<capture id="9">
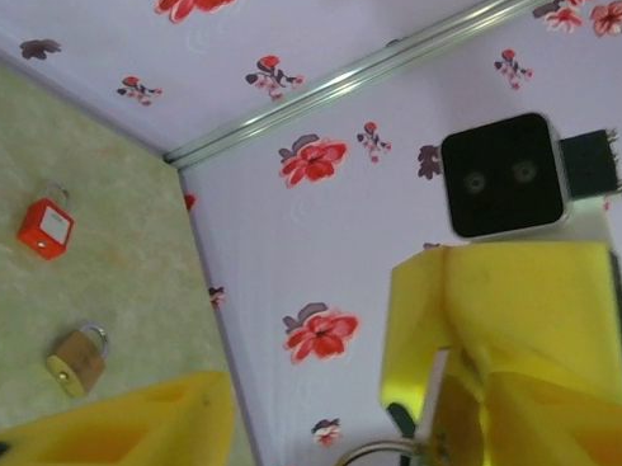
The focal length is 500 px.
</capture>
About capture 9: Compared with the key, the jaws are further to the left in the image.
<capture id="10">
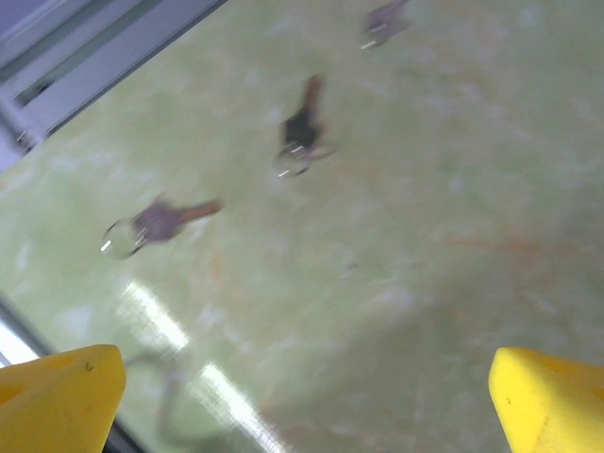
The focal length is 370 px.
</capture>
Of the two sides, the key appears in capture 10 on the left.
